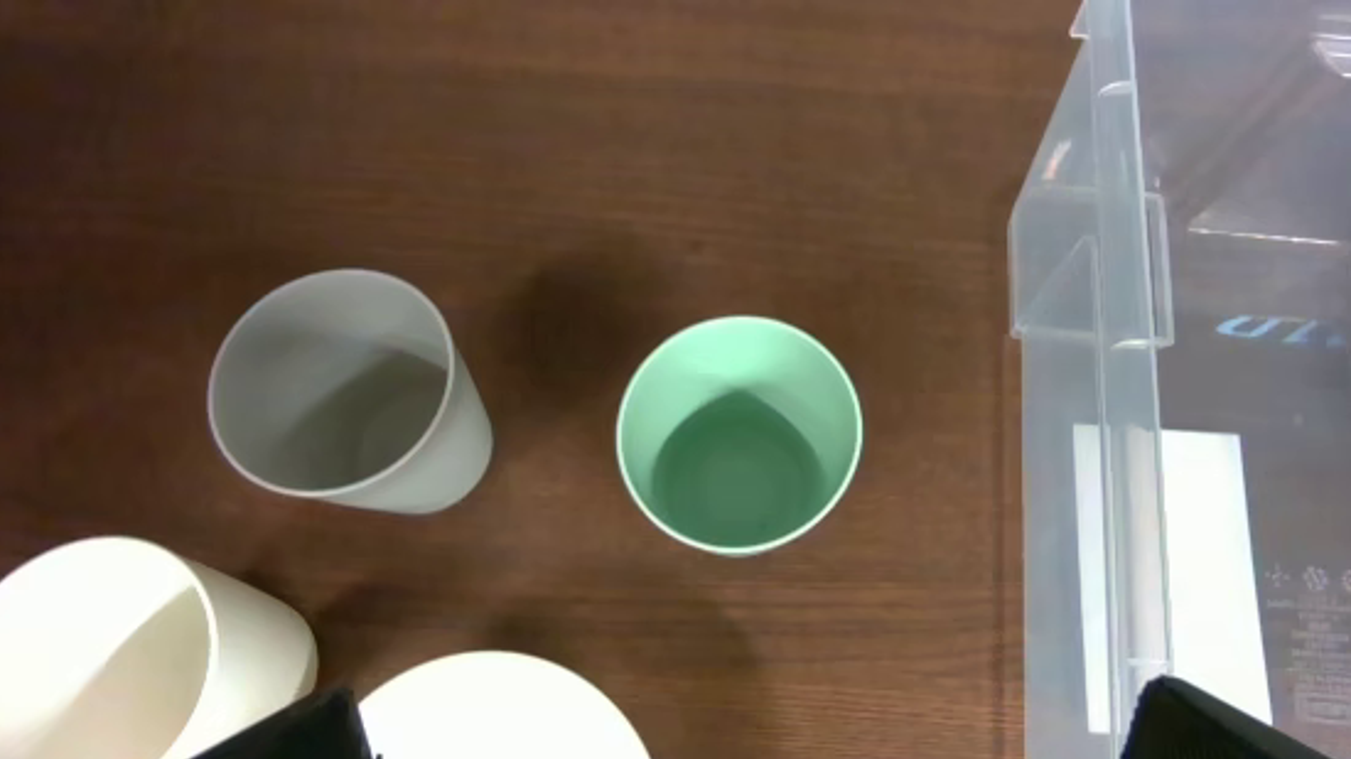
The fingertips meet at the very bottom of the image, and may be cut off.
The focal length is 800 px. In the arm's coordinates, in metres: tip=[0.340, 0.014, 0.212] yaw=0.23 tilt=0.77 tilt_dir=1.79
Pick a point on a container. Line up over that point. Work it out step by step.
Container: at (1278, 224)
Going straight down, the gripper lands at: (745, 708)
Offset right in the image: about 0.243 m
Offset up in the image: about 0.213 m
Image right, in the arm's axes = (cos(yaw), sin(yaw)) = (cos(0.23), sin(0.23)) = (0.974, 0.228)
Image up, in the arm's axes = (-sin(yaw), cos(yaw)) = (-0.228, 0.974)
Move = offset right * image right + offset up * image up = 0.243 * (0.974, 0.228) + 0.213 * (-0.228, 0.974) = (0.188, 0.263) m
New position = tip + move = (0.340, 0.014) + (0.188, 0.263) = (0.528, 0.277) m
Distance to move = sqrt(0.188^2 + 0.263^2) = 0.323 m
Lined up before the move (within 0.02 m)? 0.323 >= 0.02, so no
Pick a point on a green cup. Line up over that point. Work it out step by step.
Green cup: at (738, 433)
Going straight down, the gripper lands at: (745, 708)
Offset right in the image: about -0.004 m
Offset up in the image: about 0.109 m
Image right, in the arm's axes = (cos(yaw), sin(yaw)) = (cos(0.23), sin(0.23)) = (0.974, 0.228)
Image up, in the arm's axes = (-sin(yaw), cos(yaw)) = (-0.228, 0.974)
Move = offset right * image right + offset up * image up = -0.004 * (0.974, 0.228) + 0.109 * (-0.228, 0.974) = (-0.029, 0.105) m
New position = tip + move = (0.340, 0.014) + (-0.029, 0.105) = (0.311, 0.119) m
Distance to move = sqrt((-0.029)^2 + 0.105^2) = 0.109 m
Lined up before the move (within 0.02 m)? 0.109 >= 0.02, so no
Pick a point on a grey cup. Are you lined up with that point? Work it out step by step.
Grey cup: at (350, 421)
Going straight down, the gripper lands at: (745, 708)
Offset right in the image: about -0.161 m
Offset up in the image: about 0.108 m
Image right, in the arm's axes = (cos(yaw), sin(yaw)) = (cos(0.23), sin(0.23)) = (0.974, 0.228)
Image up, in the arm's axes = (-sin(yaw), cos(yaw)) = (-0.228, 0.974)
Move = offset right * image right + offset up * image up = -0.161 * (0.974, 0.228) + 0.108 * (-0.228, 0.974) = (-0.181, 0.068) m
New position = tip + move = (0.340, 0.014) + (-0.181, 0.068) = (0.159, 0.082) m
Distance to move = sqrt((-0.181)^2 + 0.068^2) = 0.193 m
Lined up (within 0.02 m)? 0.193 >= 0.02, so no
